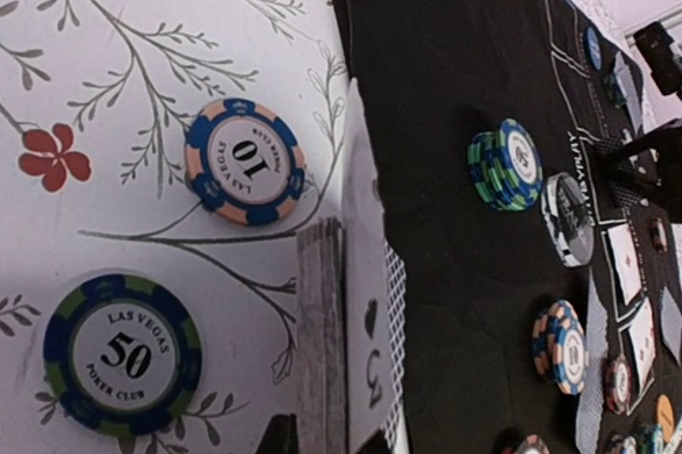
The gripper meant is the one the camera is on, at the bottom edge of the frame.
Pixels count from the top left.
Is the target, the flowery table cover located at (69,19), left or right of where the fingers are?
Left.
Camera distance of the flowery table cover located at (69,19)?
11.4 cm.
